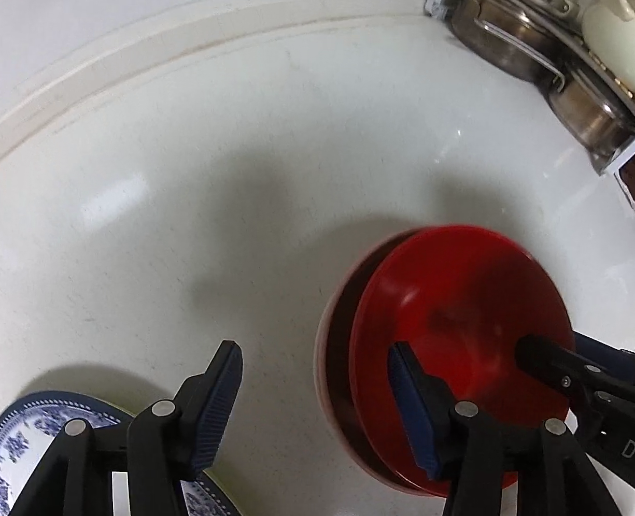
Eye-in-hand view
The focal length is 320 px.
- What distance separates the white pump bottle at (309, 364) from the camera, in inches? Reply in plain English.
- I don't see a white pump bottle.
- How far is point (478, 302) from me, looking through this camera, in inches? Reply in plain English.
- Point (478, 302) sits 6.2 inches from the camera.
- Depth-wise, how much farther is point (205, 201) than point (464, 286), in inches? Reply in plain English.
- Taking point (464, 286) as the reference, point (205, 201) is farther away by 2.3 inches.
